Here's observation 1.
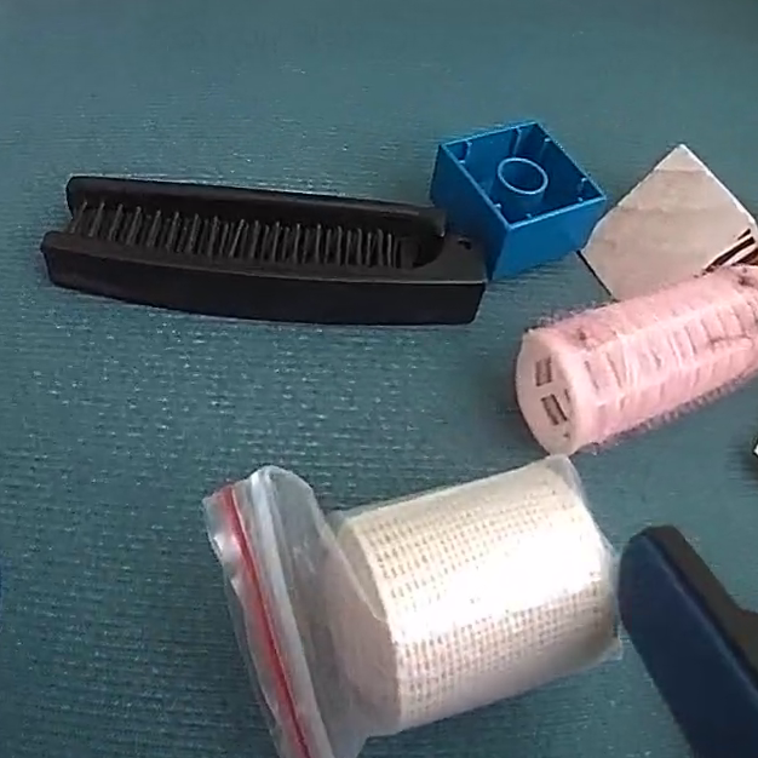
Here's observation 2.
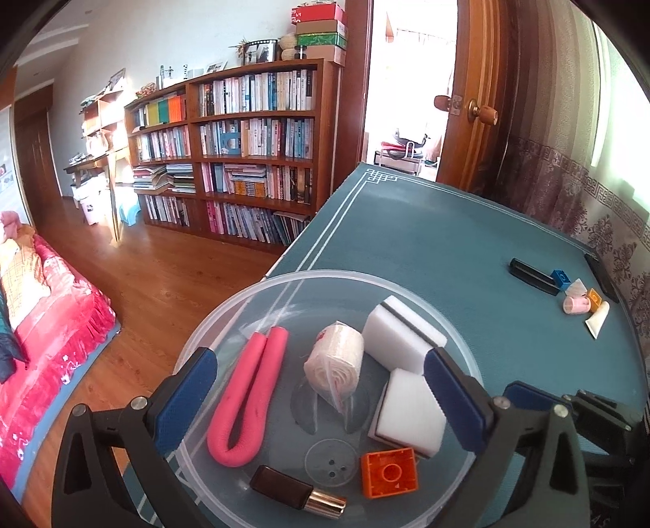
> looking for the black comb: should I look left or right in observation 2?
Right
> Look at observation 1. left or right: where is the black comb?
Left
